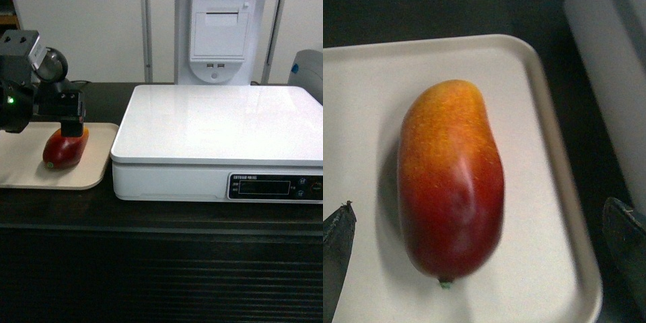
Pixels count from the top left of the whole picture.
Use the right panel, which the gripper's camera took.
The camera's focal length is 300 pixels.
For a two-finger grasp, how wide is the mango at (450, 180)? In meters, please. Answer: 0.055m
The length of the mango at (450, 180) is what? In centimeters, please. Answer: 11.3cm
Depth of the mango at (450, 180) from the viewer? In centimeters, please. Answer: 14.2cm
